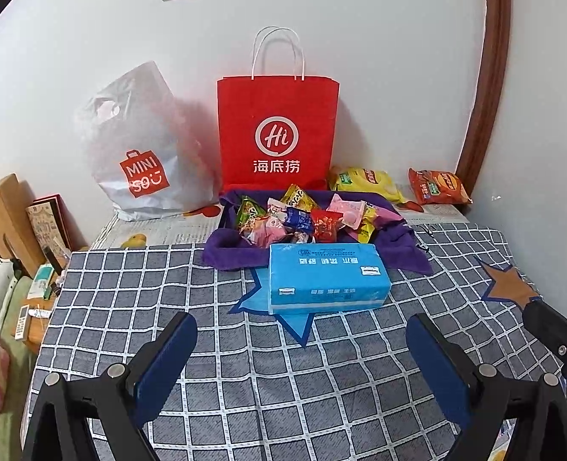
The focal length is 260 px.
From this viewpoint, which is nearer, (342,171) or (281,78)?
(281,78)

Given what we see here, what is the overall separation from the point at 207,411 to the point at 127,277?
259mm

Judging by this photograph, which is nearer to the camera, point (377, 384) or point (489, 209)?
point (377, 384)

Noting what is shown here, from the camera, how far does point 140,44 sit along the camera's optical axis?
0.410 metres

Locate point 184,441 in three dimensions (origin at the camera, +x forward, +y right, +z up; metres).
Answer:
(0.190, -0.106, -0.212)

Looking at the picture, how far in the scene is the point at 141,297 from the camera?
34.8cm

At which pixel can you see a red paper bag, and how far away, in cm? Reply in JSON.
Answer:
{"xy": [278, 132], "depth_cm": 49.2}

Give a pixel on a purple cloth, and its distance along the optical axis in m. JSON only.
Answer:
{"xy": [399, 251], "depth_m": 0.395}

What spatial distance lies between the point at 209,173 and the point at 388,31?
1.752ft

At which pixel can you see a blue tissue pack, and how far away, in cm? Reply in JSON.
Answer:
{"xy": [327, 277], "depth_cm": 31.8}

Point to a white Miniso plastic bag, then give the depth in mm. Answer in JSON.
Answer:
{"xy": [140, 153], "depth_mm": 431}

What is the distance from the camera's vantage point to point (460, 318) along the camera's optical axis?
12.51 inches

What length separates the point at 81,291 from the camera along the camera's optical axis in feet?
1.102

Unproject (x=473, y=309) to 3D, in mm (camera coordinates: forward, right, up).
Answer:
(320, 298, -123)

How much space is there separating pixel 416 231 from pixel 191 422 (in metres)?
0.510

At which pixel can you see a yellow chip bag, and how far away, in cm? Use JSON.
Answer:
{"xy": [365, 182], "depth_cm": 59.7}

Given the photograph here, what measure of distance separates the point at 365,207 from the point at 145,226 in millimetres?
444

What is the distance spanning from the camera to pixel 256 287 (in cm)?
37.6

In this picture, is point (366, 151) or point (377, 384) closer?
point (377, 384)

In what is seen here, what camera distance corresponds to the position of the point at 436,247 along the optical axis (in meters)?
0.455

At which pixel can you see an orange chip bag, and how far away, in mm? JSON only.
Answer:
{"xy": [435, 186], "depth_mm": 621}

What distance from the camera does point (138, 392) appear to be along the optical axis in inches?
2.29

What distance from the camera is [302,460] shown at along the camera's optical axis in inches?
7.15
